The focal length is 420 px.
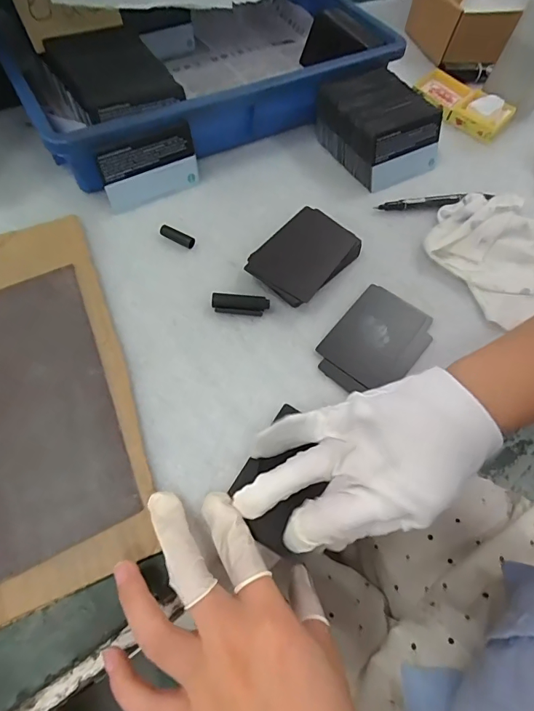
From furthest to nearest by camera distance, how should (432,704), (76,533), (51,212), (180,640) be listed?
1. (51,212)
2. (432,704)
3. (76,533)
4. (180,640)

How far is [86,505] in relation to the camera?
25.1cm

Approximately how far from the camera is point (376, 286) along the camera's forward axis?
0.35 metres

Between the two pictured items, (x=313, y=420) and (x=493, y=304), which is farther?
(x=493, y=304)

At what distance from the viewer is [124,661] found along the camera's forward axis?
21.2 centimetres

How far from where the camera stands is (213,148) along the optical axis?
40.9cm

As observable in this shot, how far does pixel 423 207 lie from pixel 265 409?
256 mm

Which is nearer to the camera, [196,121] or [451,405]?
[451,405]

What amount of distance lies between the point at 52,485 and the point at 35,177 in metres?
0.29

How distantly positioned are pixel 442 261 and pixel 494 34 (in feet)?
1.19

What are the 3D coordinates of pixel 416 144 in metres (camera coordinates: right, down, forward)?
(0.142, -0.201, 0.401)

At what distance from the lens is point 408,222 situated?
0.40m

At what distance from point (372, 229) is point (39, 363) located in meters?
0.30

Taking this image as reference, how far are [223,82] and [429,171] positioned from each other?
25.6cm

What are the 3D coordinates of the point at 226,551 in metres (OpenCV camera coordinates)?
(-0.023, 0.112, 0.239)

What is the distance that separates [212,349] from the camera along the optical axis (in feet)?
1.03

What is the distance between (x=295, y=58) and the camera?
50.7cm

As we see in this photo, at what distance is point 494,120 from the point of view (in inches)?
17.92

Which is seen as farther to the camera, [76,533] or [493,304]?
[493,304]

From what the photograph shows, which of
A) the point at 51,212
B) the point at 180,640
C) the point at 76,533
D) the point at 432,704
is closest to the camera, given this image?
the point at 180,640

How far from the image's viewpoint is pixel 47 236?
34.7cm

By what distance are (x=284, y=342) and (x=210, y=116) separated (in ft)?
0.72

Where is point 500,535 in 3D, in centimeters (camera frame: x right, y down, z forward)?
(22.1, 17.0, 39.8)
